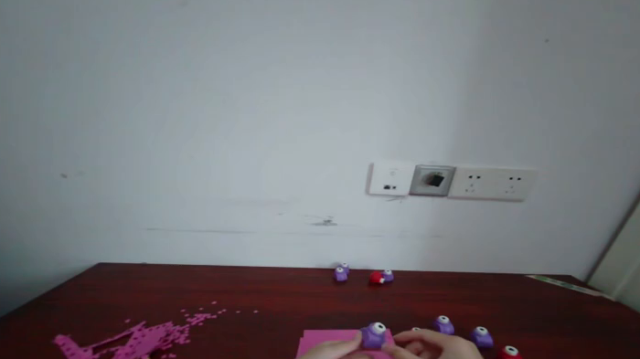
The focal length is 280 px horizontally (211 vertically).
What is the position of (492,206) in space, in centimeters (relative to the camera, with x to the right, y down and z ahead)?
(38.2, 8.1, 62.1)

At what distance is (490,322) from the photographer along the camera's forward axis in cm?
45.1

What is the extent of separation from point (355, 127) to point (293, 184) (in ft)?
0.658

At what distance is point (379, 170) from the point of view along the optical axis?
0.606 metres

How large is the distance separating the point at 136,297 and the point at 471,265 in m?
0.765

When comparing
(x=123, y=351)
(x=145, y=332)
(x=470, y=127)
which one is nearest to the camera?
(x=123, y=351)

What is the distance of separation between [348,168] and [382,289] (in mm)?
357

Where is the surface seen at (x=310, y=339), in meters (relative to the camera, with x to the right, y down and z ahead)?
(-0.015, 0.342, 0.397)

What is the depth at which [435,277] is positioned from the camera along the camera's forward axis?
0.628 metres

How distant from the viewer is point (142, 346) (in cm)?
37.6

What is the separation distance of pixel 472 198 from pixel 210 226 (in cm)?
60.8

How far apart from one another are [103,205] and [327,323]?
60.8cm

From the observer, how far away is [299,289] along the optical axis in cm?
57.7

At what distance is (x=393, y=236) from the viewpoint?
63.3 cm

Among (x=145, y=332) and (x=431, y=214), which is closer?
(x=145, y=332)

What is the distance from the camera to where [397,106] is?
1.996ft

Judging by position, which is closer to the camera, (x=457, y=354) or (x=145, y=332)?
(x=457, y=354)

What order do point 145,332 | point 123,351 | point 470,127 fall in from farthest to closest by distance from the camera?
point 470,127 > point 145,332 > point 123,351

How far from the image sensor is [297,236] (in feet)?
2.141

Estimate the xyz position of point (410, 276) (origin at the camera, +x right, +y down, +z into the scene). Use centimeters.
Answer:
(22.0, 30.8, 63.5)

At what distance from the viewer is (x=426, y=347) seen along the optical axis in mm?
281

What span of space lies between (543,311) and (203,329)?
64.1 cm
